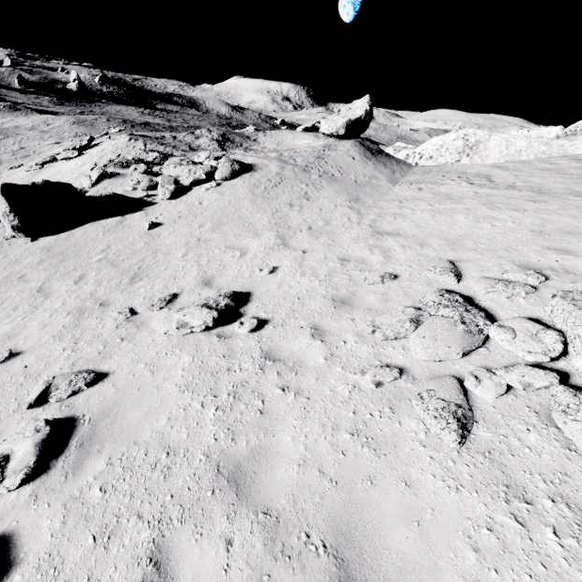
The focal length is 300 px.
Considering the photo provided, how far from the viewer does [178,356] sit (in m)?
6.15

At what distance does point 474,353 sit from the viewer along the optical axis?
4.92m

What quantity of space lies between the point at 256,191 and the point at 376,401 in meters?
12.4

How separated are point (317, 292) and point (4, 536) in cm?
634

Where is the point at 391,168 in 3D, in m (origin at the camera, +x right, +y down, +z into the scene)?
(5.88, -7.15, 17.59)

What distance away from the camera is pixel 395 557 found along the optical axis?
2.96 metres

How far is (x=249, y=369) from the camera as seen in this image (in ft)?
18.2

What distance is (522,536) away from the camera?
9.58 ft

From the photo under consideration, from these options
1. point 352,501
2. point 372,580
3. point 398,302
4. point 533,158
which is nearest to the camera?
point 372,580

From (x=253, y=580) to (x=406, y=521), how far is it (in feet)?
5.50

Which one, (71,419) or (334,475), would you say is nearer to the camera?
(334,475)

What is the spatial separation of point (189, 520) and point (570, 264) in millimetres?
8477

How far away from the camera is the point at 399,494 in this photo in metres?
3.42

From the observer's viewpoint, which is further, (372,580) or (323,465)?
(323,465)

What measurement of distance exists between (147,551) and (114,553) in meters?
0.40

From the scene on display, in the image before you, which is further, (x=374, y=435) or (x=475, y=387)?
(x=475, y=387)

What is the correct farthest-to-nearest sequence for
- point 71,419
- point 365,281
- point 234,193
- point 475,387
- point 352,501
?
1. point 234,193
2. point 365,281
3. point 71,419
4. point 475,387
5. point 352,501

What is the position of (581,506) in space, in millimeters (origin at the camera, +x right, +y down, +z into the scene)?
(2933, 2172, 3030)

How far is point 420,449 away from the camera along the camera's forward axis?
3784 mm

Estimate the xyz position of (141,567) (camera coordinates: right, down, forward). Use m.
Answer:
(-1.63, 3.01, 3.28)

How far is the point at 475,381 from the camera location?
436cm

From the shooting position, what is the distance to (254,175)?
16.1 m

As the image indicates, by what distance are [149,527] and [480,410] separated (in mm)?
4467
